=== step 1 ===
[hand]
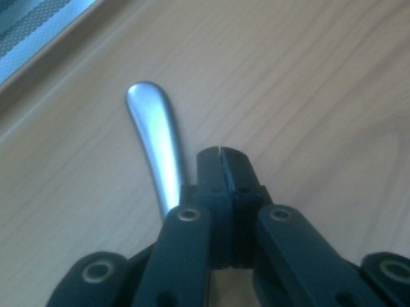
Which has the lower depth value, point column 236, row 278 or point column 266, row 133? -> Point column 236, row 278
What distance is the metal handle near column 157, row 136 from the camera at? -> 11.7 cm
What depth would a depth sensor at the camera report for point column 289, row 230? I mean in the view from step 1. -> 6.4 cm
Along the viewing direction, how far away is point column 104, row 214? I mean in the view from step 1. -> 10.8 cm
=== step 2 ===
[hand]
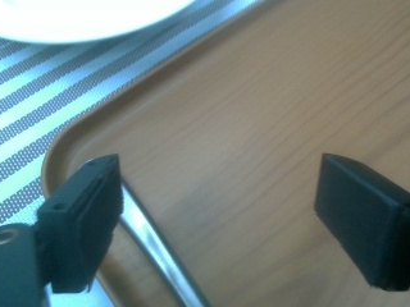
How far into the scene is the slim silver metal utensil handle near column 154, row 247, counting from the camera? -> 13.6 cm
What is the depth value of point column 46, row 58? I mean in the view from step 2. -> 19.3 cm
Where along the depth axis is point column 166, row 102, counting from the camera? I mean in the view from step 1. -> 12.3 cm
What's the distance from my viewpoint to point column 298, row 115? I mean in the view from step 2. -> 17.3 cm
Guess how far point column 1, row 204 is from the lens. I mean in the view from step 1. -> 10.7 cm
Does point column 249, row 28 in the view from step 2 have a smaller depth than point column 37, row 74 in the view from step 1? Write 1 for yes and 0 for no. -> 0
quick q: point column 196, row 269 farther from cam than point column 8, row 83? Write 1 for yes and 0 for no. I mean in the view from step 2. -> 0
